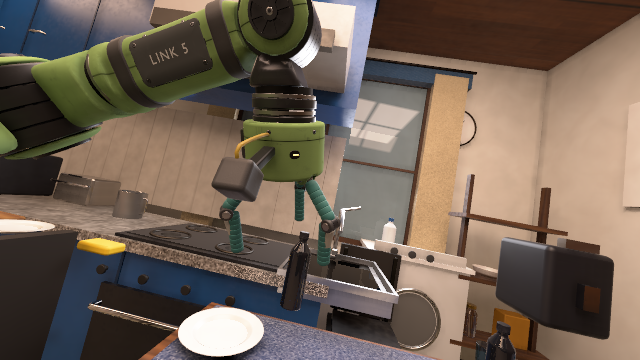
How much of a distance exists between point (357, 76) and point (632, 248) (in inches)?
80.57

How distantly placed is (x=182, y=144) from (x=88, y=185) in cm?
80.0

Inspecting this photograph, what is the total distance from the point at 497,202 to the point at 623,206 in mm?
766

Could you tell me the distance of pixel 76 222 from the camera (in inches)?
45.81

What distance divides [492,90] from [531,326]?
2.118 meters

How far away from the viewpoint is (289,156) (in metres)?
0.202

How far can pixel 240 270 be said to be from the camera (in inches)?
39.26

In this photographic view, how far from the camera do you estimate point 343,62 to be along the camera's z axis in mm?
1198

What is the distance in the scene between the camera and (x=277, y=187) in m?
2.105

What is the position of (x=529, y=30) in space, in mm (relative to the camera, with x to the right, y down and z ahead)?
(1766, -1260, 1889)

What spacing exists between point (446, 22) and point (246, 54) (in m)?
2.475

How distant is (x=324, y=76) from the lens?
1.366 metres

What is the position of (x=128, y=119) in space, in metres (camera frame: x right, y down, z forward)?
(-1.957, -0.618, 2.290)

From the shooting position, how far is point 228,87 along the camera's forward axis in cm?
159.0

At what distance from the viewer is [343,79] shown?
135.8 cm

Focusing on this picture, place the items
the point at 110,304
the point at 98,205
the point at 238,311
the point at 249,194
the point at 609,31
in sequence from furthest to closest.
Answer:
the point at 609,31
the point at 98,205
the point at 110,304
the point at 238,311
the point at 249,194

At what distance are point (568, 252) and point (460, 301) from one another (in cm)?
82.5

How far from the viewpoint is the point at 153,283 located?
3.472ft

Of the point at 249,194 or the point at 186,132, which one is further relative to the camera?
the point at 186,132

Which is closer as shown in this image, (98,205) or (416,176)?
(98,205)

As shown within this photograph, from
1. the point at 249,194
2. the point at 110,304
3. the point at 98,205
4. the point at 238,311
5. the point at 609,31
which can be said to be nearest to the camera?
the point at 249,194

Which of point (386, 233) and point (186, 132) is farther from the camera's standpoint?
point (186, 132)

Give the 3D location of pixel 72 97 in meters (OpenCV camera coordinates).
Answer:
(-0.234, -0.078, 0.212)
